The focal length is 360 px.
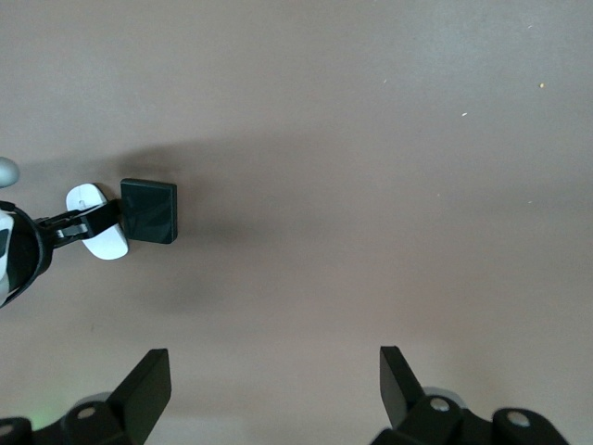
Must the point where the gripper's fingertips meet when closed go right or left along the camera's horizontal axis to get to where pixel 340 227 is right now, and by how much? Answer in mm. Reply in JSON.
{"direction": "right", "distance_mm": 65}

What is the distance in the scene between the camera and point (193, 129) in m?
0.45

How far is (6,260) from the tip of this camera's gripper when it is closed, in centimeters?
28.6

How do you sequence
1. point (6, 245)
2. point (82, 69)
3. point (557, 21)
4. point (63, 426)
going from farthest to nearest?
point (82, 69)
point (557, 21)
point (6, 245)
point (63, 426)

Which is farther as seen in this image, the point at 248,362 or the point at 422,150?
the point at 248,362

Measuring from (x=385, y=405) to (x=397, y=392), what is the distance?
0.02 meters

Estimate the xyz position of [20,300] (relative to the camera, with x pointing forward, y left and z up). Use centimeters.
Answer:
(57.1, 44.7, -12.4)

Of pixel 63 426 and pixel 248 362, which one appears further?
pixel 248 362

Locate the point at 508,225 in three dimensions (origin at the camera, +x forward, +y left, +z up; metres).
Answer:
(0.442, -0.260, -0.002)

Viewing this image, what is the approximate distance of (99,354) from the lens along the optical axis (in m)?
0.59

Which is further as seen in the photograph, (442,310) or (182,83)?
(442,310)

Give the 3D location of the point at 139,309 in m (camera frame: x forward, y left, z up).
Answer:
(0.549, 0.246, -0.131)

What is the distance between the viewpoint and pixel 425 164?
429mm

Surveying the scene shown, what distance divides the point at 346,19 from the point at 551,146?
273 millimetres

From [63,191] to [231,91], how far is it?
0.919ft

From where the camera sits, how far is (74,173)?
19.07 inches

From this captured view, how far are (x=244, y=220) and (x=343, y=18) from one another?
0.27 meters

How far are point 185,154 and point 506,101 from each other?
0.38 m

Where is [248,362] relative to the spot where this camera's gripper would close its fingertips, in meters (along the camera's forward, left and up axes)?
(0.398, 0.068, -0.157)

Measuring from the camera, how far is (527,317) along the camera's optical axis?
0.48 metres

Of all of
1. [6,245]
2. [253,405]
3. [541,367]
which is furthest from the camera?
[253,405]

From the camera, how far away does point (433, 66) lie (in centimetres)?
39.2

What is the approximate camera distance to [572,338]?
19.06 inches

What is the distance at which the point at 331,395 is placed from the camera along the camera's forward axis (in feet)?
1.85

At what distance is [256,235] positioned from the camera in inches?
19.16

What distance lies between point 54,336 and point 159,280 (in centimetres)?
23.4

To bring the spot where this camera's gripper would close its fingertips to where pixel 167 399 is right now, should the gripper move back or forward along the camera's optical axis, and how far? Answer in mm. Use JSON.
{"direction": "back", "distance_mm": 20}
